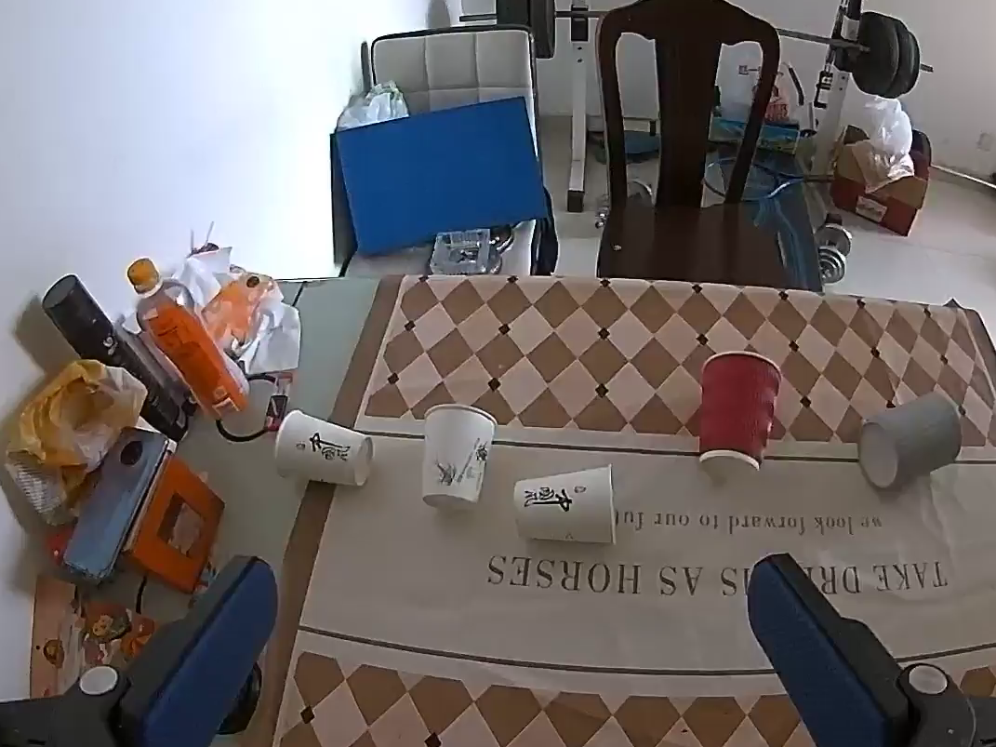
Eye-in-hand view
If the arm adds an item to the left end of the row formed by the orange bottle at column 172, row 325 and the white paper cup at column 457, row 433, which one does it go next to, the orange bottle at column 172, row 325 or the white paper cup at column 457, row 433? -> the orange bottle
Which direction, left or right, in the image should the red cup at column 740, row 383 be carried to place it onto the orange bottle at column 172, row 325? -> left
Split the photo with one vertical cut so the red cup at column 740, row 383 and the white paper cup at column 457, row 433 land in different parts: is the white paper cup at column 457, row 433 in the left or right part? -> left
